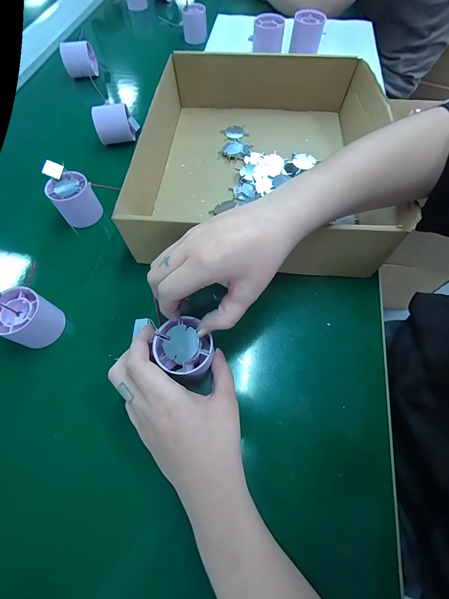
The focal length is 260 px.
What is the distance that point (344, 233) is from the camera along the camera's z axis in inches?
10.21

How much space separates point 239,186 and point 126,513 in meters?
0.631

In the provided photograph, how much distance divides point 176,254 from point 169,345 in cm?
8.2

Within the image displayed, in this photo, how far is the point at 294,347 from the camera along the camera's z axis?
0.937 ft

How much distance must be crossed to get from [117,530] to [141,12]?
124.5cm

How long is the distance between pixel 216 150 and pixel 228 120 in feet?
0.287

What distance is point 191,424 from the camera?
198 mm

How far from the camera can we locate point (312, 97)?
1.489 ft

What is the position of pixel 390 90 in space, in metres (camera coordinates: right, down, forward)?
(0.496, -0.625, 0.789)

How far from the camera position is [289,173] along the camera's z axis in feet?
1.255

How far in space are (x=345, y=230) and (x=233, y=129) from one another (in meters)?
0.308

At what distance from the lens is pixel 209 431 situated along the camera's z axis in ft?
0.657

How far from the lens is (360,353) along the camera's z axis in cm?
28.0

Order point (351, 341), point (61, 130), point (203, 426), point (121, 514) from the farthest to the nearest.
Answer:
1. point (61, 130)
2. point (121, 514)
3. point (351, 341)
4. point (203, 426)

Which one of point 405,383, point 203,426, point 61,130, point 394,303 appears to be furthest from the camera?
point 394,303

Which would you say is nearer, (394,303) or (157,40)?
(157,40)

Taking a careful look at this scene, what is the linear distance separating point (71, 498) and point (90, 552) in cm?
10.3

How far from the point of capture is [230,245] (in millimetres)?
192

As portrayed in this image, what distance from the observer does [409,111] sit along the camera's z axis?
0.744 m

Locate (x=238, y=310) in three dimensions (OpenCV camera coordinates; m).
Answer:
(0.012, 0.009, 0.216)

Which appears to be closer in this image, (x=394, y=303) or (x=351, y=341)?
(x=351, y=341)

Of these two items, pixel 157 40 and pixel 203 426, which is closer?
pixel 203 426

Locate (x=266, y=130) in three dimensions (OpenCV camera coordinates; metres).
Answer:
(0.070, -0.282, 0.442)
